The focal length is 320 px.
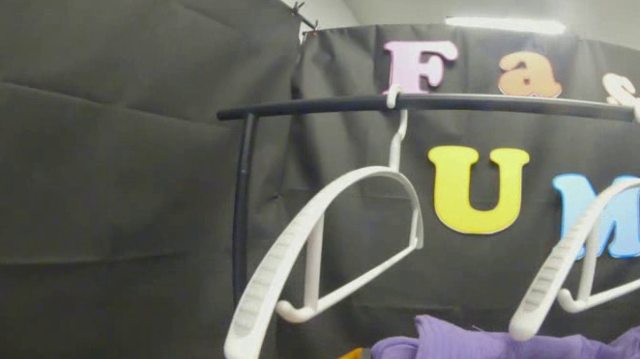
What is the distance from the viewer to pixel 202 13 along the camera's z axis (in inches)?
30.21

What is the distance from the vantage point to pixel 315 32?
3.993 feet

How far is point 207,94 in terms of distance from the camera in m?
0.808

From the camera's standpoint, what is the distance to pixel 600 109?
186mm

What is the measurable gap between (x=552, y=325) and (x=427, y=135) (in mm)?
820

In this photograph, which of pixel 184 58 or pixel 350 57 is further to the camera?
pixel 350 57

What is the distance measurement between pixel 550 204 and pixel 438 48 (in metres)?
0.761

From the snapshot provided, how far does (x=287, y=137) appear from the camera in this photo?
1041 millimetres

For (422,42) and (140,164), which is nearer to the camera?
(140,164)

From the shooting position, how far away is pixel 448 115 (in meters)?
0.969

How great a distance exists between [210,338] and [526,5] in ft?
10.732

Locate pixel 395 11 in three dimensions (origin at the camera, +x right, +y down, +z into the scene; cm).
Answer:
(65.0, -185.0, 249.2)

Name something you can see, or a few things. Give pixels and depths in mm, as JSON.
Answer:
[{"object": "black rail", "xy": [505, 104], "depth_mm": 233}]

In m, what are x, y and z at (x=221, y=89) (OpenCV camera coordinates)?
(-0.298, -0.302, 0.854)

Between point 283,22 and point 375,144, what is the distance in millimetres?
698

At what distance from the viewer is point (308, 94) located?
3.514 ft

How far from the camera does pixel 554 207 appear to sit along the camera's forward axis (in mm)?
759
